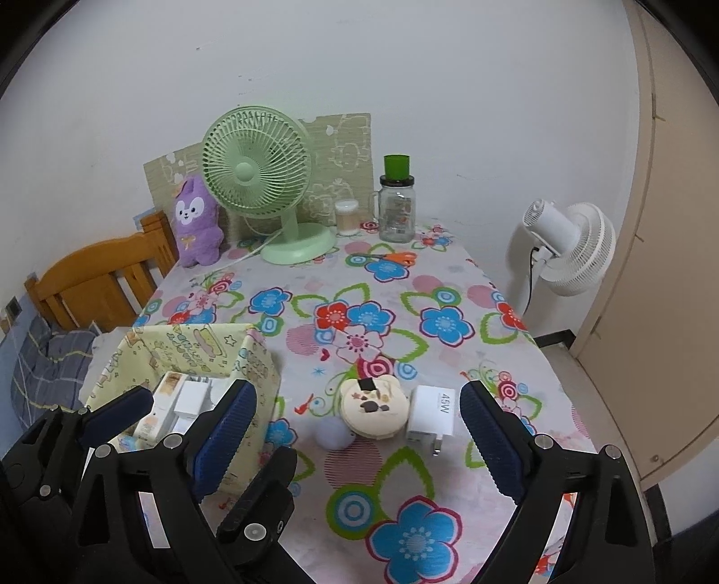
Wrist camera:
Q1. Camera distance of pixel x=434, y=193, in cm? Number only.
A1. 66.1

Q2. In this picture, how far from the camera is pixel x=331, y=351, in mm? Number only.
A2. 358

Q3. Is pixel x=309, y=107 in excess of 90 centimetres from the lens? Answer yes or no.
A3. no

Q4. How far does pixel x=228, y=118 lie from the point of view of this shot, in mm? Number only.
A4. 336

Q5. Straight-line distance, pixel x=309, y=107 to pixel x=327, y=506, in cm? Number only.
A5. 70.2

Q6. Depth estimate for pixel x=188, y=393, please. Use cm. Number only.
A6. 27.8

